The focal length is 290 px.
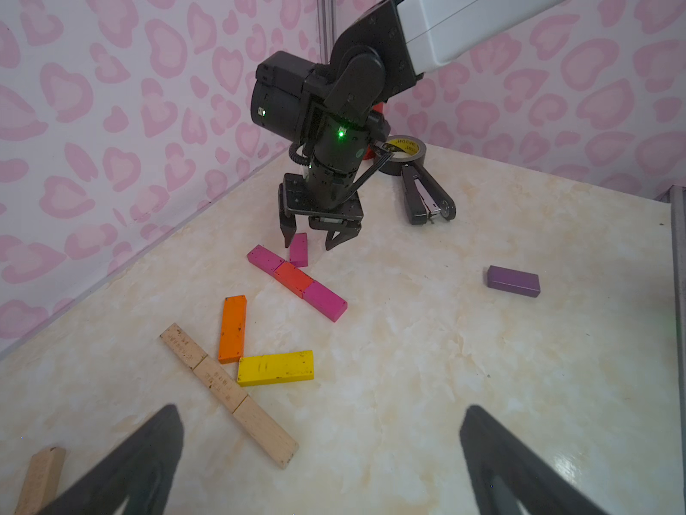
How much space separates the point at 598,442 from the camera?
0.305 m

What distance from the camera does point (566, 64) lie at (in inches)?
21.02

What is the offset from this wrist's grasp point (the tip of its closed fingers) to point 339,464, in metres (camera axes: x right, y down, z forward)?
(0.003, 0.144, 0.196)

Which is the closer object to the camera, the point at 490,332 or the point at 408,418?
the point at 408,418

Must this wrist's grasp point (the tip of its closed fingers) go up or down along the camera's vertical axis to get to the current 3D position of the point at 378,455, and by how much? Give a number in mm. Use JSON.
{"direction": "down", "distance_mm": 138}

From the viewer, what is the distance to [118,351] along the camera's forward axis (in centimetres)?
36.9

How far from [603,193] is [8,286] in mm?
961

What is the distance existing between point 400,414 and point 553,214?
1.373 feet

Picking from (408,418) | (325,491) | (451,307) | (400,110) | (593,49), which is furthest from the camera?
(400,110)

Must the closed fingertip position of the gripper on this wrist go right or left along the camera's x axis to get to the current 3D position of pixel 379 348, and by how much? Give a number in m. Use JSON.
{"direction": "right", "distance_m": 0.052}

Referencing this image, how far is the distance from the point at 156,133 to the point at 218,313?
0.314 meters

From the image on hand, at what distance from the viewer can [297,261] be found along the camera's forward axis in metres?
0.449

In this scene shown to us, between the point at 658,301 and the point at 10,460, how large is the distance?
0.797m

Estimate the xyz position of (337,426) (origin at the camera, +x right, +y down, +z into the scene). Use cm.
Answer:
(-0.7, 17.1, 31.3)

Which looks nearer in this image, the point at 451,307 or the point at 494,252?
the point at 451,307

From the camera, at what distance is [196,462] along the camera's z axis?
0.952 feet

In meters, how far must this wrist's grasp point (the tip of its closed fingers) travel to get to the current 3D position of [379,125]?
0.237

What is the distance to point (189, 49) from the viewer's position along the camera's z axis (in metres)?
0.465

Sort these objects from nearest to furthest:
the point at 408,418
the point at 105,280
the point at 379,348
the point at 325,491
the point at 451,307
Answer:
the point at 325,491
the point at 408,418
the point at 379,348
the point at 451,307
the point at 105,280

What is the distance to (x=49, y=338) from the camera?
0.382 metres

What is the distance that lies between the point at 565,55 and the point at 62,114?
0.796 m

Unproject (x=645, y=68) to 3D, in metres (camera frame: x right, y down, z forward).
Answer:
(0.475, -0.279, 0.493)

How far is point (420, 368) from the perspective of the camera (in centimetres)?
35.2

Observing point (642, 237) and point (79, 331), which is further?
point (642, 237)

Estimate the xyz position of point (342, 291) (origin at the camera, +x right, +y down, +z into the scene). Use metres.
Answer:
(-0.003, 0.046, 0.424)

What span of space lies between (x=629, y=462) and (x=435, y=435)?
17.5 centimetres

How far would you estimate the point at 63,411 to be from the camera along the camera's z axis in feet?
1.054
